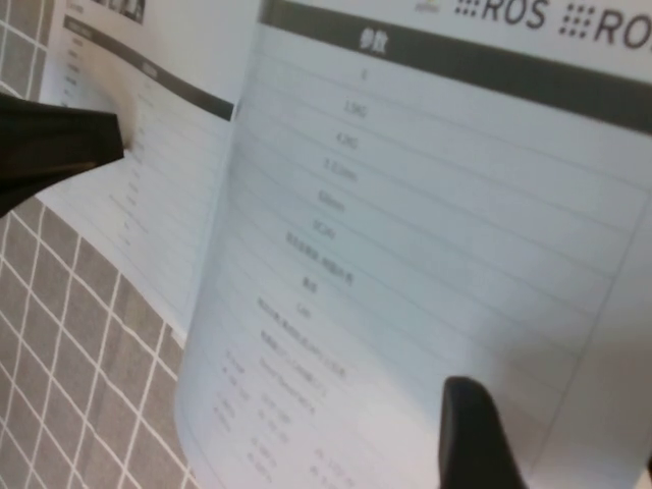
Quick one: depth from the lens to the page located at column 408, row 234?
16 cm
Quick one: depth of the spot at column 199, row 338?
24 cm
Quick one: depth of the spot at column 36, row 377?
44 cm
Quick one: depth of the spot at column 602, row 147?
13 cm
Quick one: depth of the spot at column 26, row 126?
30 cm
